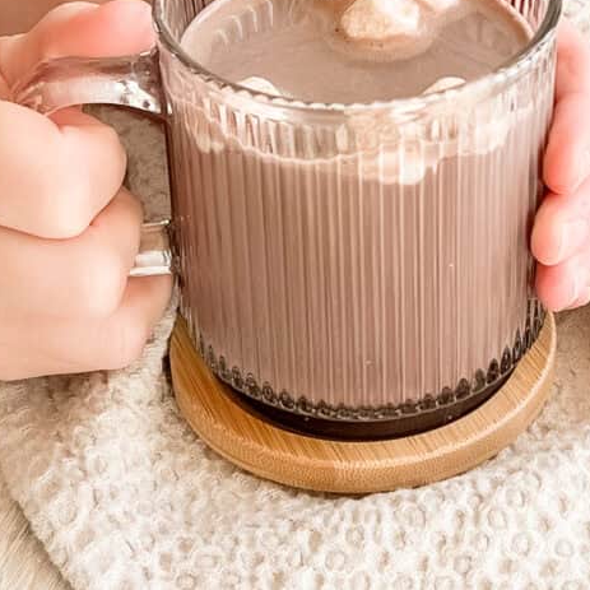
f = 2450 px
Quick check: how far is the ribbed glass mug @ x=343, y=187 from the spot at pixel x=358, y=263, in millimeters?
20 mm
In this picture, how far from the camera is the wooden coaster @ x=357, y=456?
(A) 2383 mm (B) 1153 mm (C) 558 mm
C
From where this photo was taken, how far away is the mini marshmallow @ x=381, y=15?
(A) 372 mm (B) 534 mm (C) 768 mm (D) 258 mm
B
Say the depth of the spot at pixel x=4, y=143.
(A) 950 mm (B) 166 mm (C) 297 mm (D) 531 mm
D
